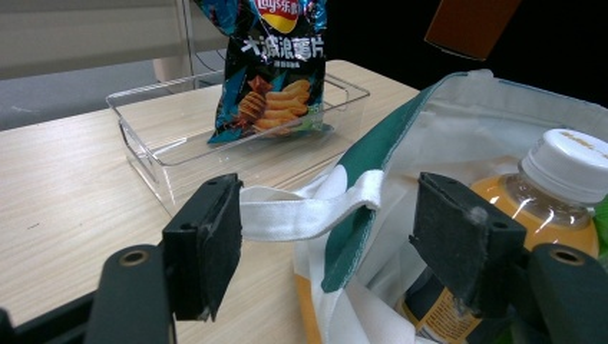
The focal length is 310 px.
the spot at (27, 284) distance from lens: 236mm
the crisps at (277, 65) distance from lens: 337mm
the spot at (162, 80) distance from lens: 2025mm
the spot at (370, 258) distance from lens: 268mm
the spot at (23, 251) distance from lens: 258mm
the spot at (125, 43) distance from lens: 1407mm
